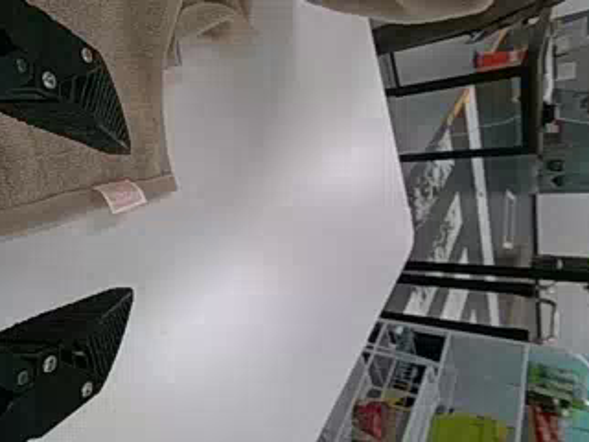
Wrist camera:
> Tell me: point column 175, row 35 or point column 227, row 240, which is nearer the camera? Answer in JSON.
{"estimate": "point column 175, row 35"}
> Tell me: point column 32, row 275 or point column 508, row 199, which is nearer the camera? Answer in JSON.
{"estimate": "point column 32, row 275"}
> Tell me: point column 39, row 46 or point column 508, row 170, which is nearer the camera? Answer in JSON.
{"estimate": "point column 39, row 46"}
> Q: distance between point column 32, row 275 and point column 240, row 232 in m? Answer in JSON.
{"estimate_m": 0.191}
